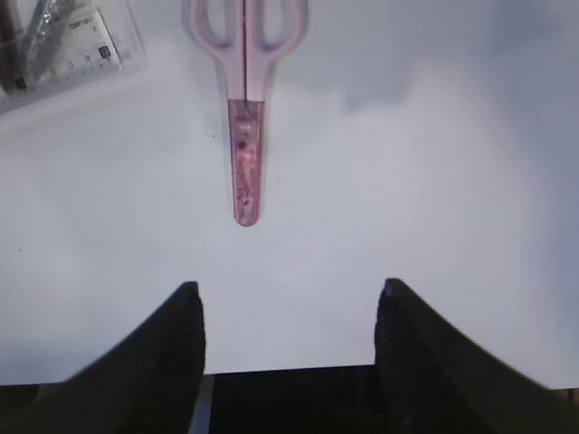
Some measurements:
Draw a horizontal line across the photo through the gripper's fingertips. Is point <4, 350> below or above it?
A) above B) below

B

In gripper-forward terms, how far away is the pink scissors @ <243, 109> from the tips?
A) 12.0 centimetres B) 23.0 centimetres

A

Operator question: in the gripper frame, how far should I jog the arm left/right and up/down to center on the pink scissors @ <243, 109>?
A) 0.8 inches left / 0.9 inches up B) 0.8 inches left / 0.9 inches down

A

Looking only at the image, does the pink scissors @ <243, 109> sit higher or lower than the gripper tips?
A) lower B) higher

B

